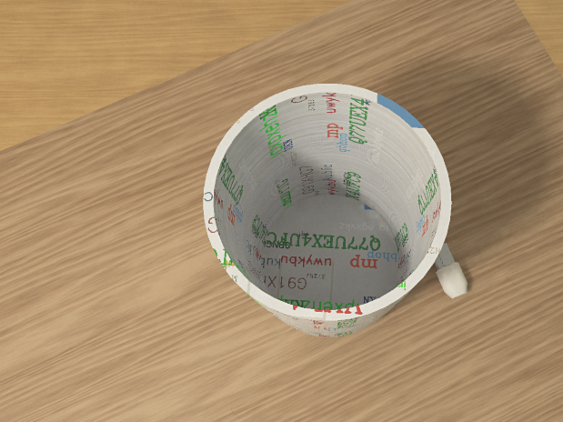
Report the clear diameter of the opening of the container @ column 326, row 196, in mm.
109
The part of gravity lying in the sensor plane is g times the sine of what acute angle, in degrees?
17
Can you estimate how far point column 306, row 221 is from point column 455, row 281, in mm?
108
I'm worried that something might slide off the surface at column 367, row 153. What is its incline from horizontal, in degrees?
87
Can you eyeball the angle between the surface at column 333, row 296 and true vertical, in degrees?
90
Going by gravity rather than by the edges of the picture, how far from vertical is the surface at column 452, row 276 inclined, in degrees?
89
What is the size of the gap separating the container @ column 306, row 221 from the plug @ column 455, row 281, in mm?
17
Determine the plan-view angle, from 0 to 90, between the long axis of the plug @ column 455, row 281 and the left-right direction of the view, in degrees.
70
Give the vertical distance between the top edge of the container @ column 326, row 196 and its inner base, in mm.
147
